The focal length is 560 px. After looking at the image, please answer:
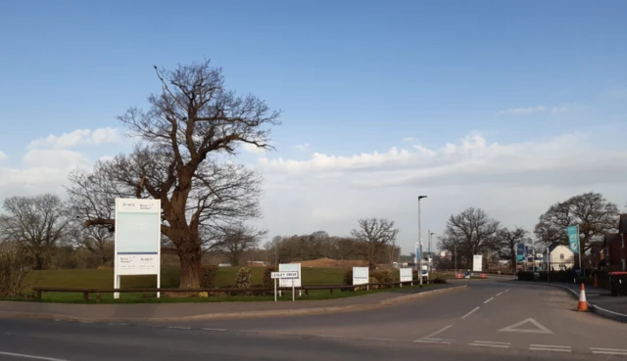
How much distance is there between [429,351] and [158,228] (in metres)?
17.9

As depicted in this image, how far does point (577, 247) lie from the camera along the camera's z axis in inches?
2208

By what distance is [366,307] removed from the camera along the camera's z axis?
2408 centimetres

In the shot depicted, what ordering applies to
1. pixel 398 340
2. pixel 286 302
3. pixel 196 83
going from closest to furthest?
pixel 398 340
pixel 286 302
pixel 196 83

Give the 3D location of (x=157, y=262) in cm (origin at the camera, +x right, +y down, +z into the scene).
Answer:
(-742, 391, 2650)

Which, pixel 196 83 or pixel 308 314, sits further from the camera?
pixel 196 83

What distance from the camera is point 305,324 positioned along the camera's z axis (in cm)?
1725

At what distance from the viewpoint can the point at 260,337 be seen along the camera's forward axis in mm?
14000

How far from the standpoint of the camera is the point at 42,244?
76.0 metres

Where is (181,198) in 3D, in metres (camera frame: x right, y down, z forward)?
(-8.00, 1.07, 33.88)

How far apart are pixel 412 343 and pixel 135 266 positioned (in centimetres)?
1711

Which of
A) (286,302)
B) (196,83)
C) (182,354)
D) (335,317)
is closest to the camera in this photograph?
(182,354)

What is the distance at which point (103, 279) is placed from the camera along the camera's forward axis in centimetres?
5497

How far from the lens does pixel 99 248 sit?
7000 cm

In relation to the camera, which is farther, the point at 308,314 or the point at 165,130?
the point at 165,130

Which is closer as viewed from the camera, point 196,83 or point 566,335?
point 566,335

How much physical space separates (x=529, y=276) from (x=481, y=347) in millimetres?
64615

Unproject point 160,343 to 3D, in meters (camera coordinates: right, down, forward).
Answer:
(-3.45, 3.68, 12.54)

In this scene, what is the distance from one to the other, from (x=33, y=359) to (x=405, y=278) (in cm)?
3198

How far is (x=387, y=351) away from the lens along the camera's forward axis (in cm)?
1145

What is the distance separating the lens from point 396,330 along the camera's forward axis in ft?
50.8

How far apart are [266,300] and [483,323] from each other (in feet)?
33.7

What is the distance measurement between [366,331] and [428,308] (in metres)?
9.26
